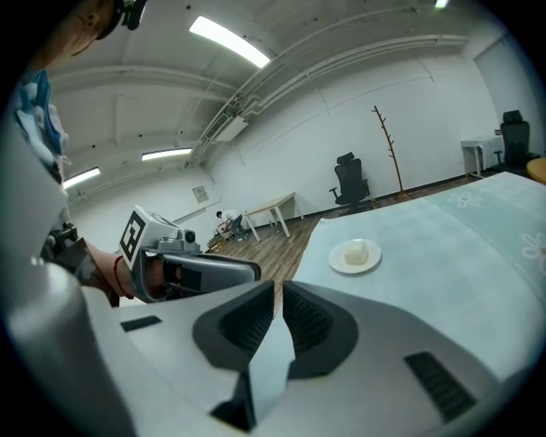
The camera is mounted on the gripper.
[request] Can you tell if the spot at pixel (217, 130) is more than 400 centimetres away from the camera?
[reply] No
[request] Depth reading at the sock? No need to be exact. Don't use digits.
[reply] No sock visible
